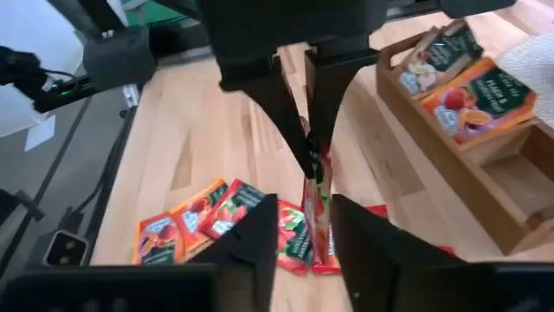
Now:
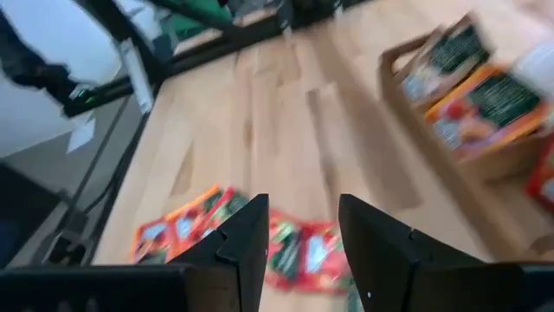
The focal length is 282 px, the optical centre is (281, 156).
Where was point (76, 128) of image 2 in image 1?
[34, 125]
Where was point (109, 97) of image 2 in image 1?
[85, 92]
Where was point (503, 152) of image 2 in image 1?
[495, 139]
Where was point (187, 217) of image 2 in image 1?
[193, 209]
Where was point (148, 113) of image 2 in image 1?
[135, 106]
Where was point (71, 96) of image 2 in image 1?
[44, 88]
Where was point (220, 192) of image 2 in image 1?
[224, 185]
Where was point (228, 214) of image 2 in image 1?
[236, 205]
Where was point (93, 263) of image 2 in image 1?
[93, 260]
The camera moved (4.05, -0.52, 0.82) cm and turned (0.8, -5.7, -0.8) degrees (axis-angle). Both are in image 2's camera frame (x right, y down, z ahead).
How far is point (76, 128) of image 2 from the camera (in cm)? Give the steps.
In image 1: (34, 125)
Lens distortion: small
Without the rotation = (34, 125) rotated by (-0.8, 5.7, 0.8) degrees = (80, 128)
Parallax in x = 80 − 76 = 4 px, too small to triangulate
Estimated depth ≈ 278.5 cm
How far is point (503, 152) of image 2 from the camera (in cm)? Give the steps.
In image 1: (495, 139)
Lens distortion: small
Without the rotation = (495, 139) rotated by (-0.8, 5.7, 0.8) degrees = (543, 145)
Parallax in x = 543 − 503 = 40 px
Pixels from centre = 543 − 281 = 262 px
Depth = (focal length × move right − pixels from centre × move ahead) ÷ parallax = (282 × 4.05 − 262 × 0.82) ÷ 40 = (1142.1 − 214.84) ÷ 40 = 927.26 ÷ 40 = 23.2 cm
